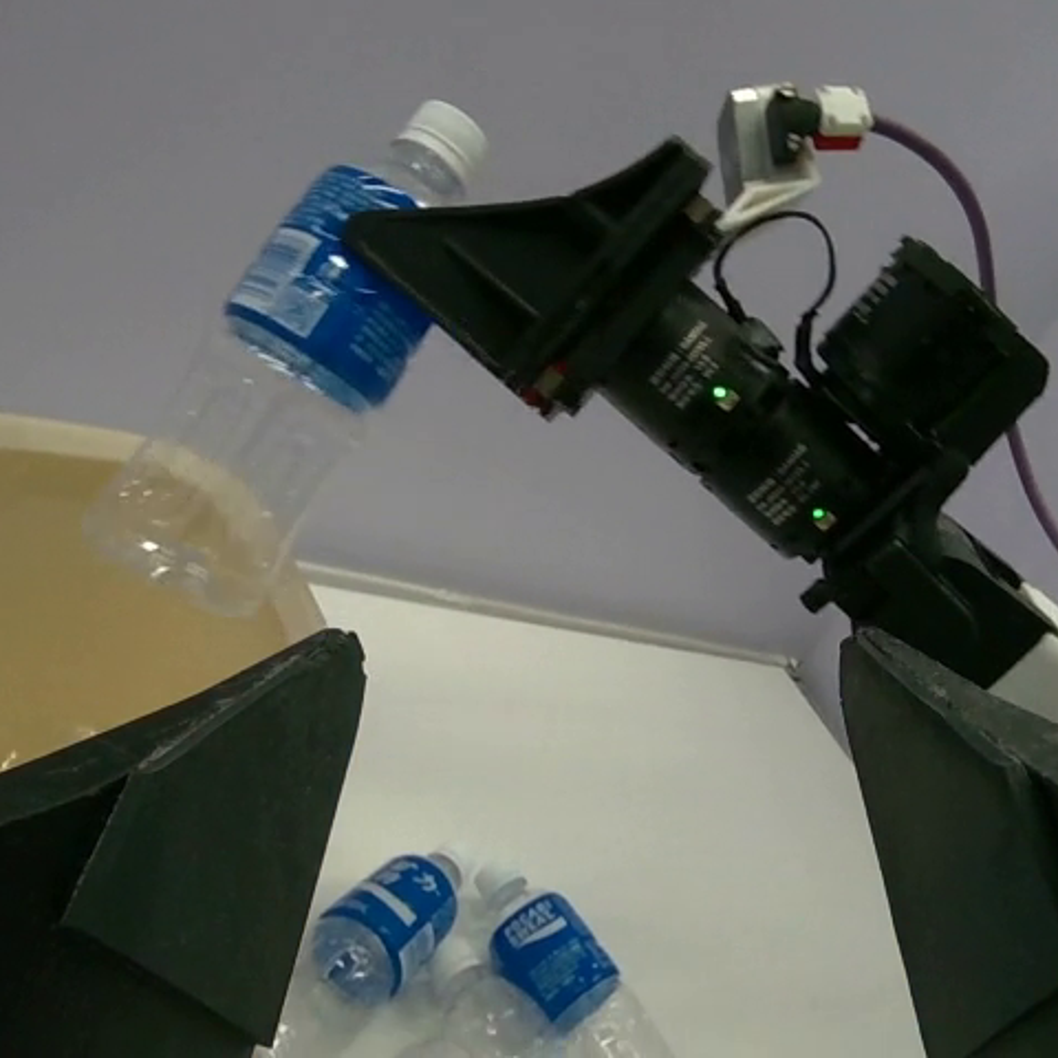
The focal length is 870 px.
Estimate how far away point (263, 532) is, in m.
0.302
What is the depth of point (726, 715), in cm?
100.7
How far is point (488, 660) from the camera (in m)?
0.863
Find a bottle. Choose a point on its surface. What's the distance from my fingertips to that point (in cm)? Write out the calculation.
Where the fingertips would meet: pixel (600, 635), depth ≈ 14.9 cm
Bottle: pixel (311, 342), depth ≈ 27.7 cm
Ahead = object depth − fingertip depth = 27.7 − 14.9 = 12.8 cm
Right of the fingertips ≈ -9.8 cm
Down from the fingertips ≈ -8.0 cm
Straight-line distance = √(ahead² + right² + down²) = √(12.8² + (-9.8)² + (-8.0)²) = 18.0 cm
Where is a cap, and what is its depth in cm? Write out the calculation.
Location: (439, 126)
Edges: (415, 113), (481, 160)
Size in the image = √((481 − 415)² + (160 − 113)²) = 81 px
Real size ≈ 2.9 cm
Depth = focal length × real size ÷ size in the image = 870 × 2.9 ÷ 81 = 31.1 cm
